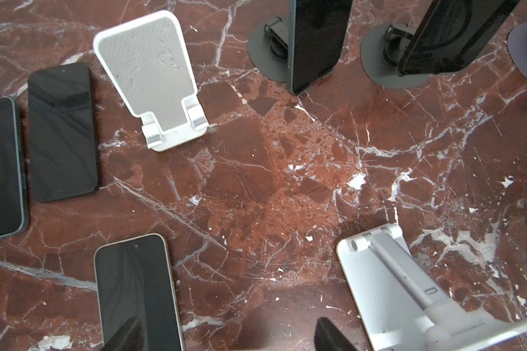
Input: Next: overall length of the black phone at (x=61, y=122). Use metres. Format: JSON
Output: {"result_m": 0.147}
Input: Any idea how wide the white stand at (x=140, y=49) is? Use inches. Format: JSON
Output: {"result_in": 2.5}
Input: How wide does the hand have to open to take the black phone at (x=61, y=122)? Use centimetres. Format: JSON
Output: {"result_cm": 7.1}
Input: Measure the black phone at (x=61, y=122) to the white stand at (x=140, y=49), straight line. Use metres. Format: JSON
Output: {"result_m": 0.143}
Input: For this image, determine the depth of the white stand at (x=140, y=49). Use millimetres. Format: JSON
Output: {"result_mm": 175}
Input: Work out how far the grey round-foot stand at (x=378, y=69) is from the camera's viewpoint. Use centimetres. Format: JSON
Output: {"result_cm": 26.6}
